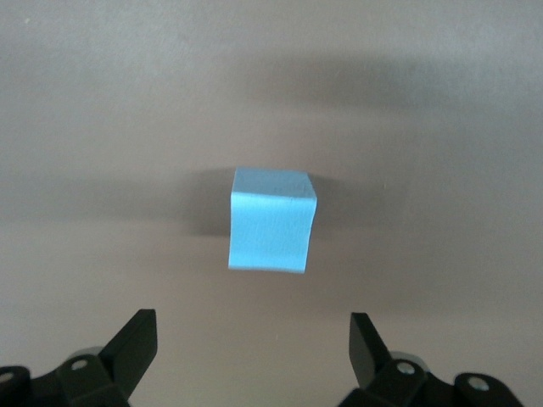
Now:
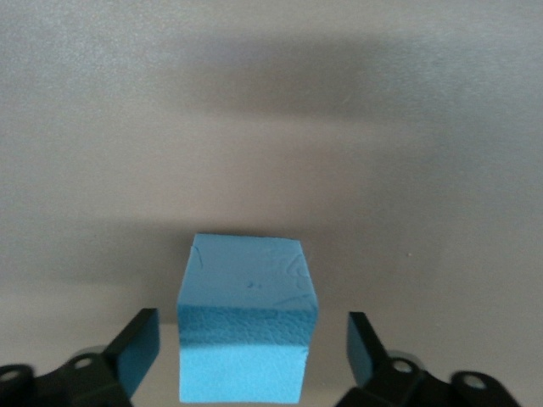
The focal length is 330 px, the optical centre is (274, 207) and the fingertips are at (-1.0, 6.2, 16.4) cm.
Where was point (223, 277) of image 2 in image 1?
[257, 186]
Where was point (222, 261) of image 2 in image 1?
[256, 180]
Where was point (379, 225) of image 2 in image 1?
[363, 166]
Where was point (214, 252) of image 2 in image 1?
[251, 175]
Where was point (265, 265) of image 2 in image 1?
[284, 182]
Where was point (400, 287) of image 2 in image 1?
[378, 210]
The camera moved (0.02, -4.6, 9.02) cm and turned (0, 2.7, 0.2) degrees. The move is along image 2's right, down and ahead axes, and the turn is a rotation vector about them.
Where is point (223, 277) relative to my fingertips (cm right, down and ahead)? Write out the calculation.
In image 1: (257, 186)
Lens distortion: small
With the camera's turn undone = (257, 186) rotated by (0, -2.7, -0.2) degrees = (241, 186)
Parallax in y = 186 - 277 = -91 px
Pixels from centre = 186 - 207 = -21 px
Depth = (focal length * move down - pixels from centre * move ahead) / parallax = (330 * (-4.6) - (-21) * 9.02) / (-91) = (-1518 - (-189.42)) / (-91) = -1328.58 / (-91) = 14.6 cm
Right of the camera = (x - centre x) * depth / focal length = (223 - 274) * 14.6 / 330 = -2.3 cm
Down from the camera = (y - centre y) * depth / focal length = (277 - 207) * 14.6 / 330 = 3.1 cm
From the fingertips = (right, down, depth) - fingertips = (-2.3, 3.1, 14.6) - (-1.0, 6.2, 16.4) = (-1.3, -3.1, -1.8) cm
Is that point where the fingertips would close? no
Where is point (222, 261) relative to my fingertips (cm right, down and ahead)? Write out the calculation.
In image 1: (256, 180)
Lens distortion: small
With the camera's turn undone = (256, 180) rotated by (0, -2.7, -0.2) degrees = (240, 180)
Parallax in y = 180 - 261 = -81 px
Pixels from centre = 180 - 207 = -27 px
Depth = (focal length * move down - pixels from centre * move ahead) / parallax = (330 * (-4.6) - (-27) * 9.02) / (-81) = (-1518 - (-243.54)) / (-81) = -1274.46 / (-81) = 15.7 cm
Right of the camera = (x - centre x) * depth / focal length = (222 - 274) * 15.7 / 330 = -2.5 cm
Down from the camera = (y - centre y) * depth / focal length = (261 - 207) * 15.7 / 330 = 2.6 cm
From the fingertips = (right, down, depth) - fingertips = (-2.5, 2.6, 15.7) - (-1.0, 6.2, 16.4) = (-1.5, -3.6, -0.7) cm
Is that point where the fingertips would close? no
